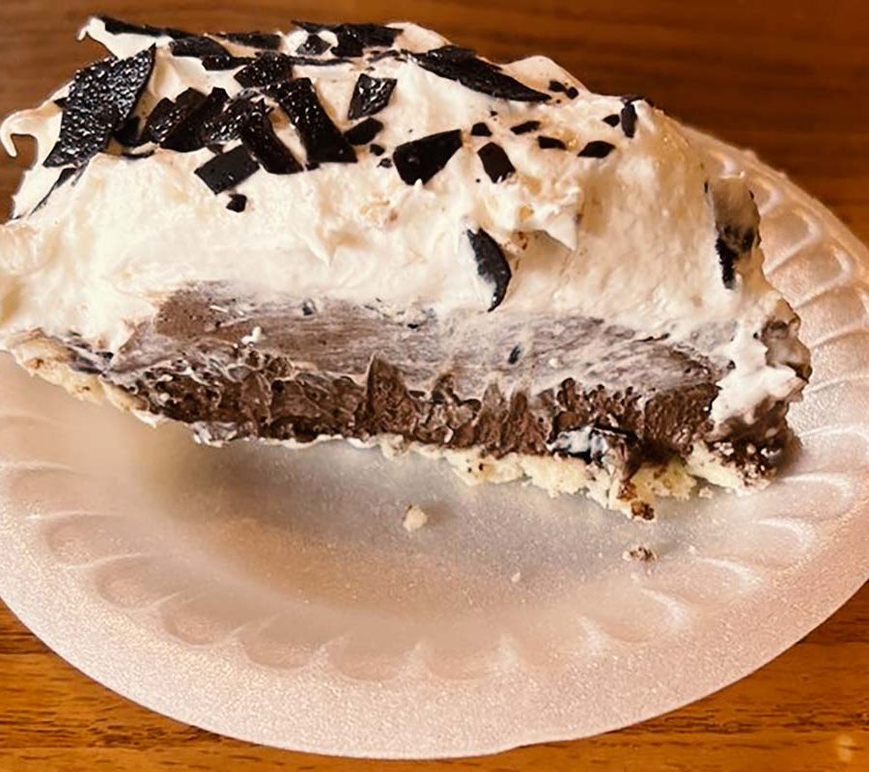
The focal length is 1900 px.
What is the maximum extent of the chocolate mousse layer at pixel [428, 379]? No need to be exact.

5 inches

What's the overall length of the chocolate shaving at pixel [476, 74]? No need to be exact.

1 inch

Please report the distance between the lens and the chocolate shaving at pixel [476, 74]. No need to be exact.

12 inches

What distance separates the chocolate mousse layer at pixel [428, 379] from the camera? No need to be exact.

12 inches

